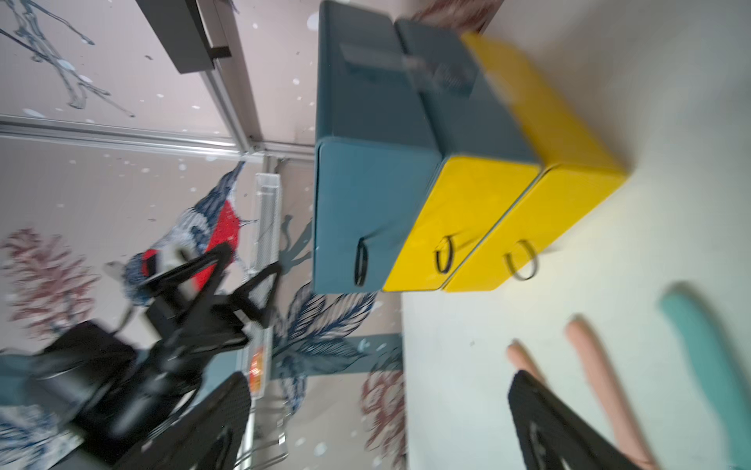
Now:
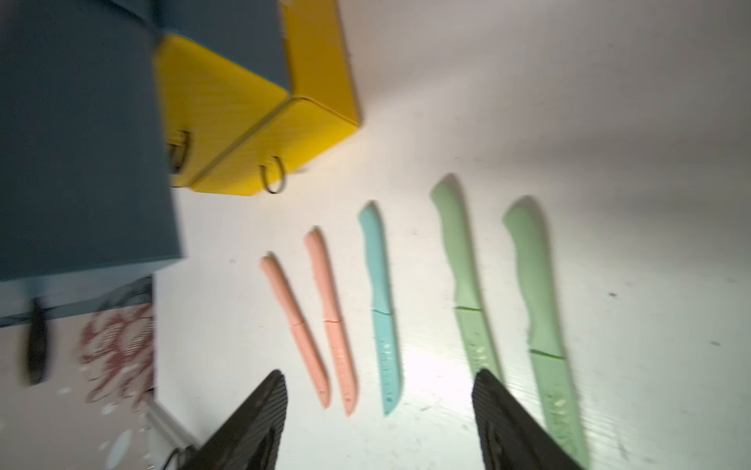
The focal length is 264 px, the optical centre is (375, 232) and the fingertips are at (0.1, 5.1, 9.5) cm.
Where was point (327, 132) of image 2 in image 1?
[585, 195]
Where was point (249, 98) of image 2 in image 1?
[503, 187]
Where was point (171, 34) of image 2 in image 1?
[449, 158]
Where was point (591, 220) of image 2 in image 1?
out of view
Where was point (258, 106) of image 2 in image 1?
[510, 192]
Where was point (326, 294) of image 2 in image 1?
[614, 412]
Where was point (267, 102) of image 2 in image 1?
[519, 185]
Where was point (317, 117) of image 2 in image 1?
[570, 182]
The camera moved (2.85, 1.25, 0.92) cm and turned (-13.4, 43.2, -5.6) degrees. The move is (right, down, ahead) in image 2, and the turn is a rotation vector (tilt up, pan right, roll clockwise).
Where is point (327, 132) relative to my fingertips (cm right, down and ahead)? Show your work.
Same point in image 1: (585, 195)
Lens distortion: small
Without the rotation = (585, 195) rotated by (13.4, -43.2, 5.6) degrees = (361, 151)
Parallax in x = 361 - 327 = 34 px
Pixels from centre = 361 - 375 = -14 px
Depth = (focal length × move right - pixels from centre × move ahead) / parallax = (264 × 2.85 - (-14) × 0.92) / 34 = (752.4 - (-12.88)) / 34 = 765.28 / 34 = 22.5 cm
Right of the camera ≈ -4.1 cm
Down from the camera ≈ -7.9 cm
Offset = (right, down, depth) - fingertips = (-4.1, -7.9, 22.5) - (0.1, 5.1, 9.5) = (-4.2, -13.0, 13.0) cm
Between the fingers? no
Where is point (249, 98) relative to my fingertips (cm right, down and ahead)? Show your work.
Same point in image 1: (503, 187)
Lens distortion: small
Without the rotation = (503, 187) rotated by (13.4, -43.2, 5.6) degrees = (300, 125)
Parallax in x = 300 - 249 = 51 px
Pixels from centre = 300 - 375 = -75 px
Depth = (focal length × move right - pixels from centre × move ahead) / parallax = (264 × 2.85 - (-75) × 0.92) / 51 = (752.4 - (-69)) / 51 = 821.4 / 51 = 16.1 cm
Right of the camera ≈ -7.7 cm
Down from the camera ≈ -7.7 cm
Offset = (right, down, depth) - fingertips = (-7.7, -7.7, 16.1) - (0.1, 5.1, 9.5) = (-7.8, -12.8, 6.6) cm
Between the fingers? no
